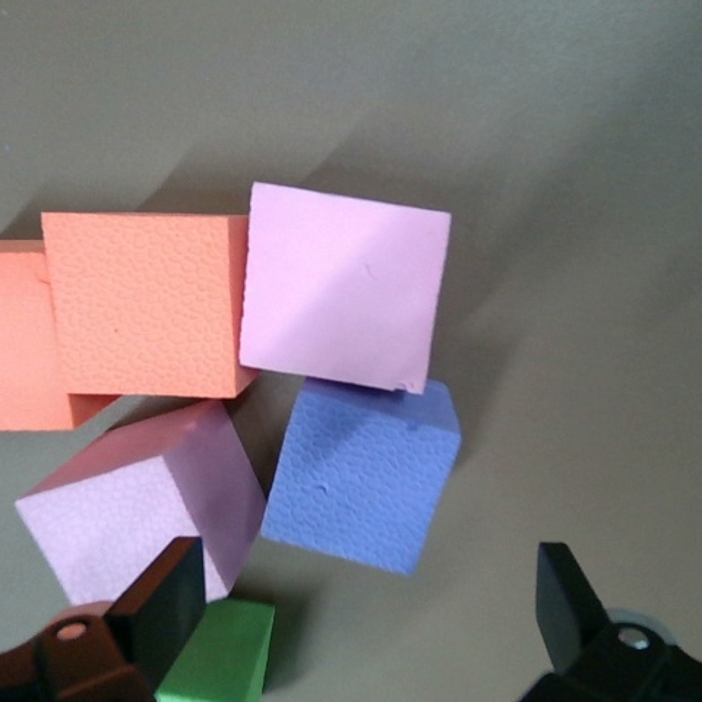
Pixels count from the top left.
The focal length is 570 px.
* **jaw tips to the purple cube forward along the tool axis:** 4 cm
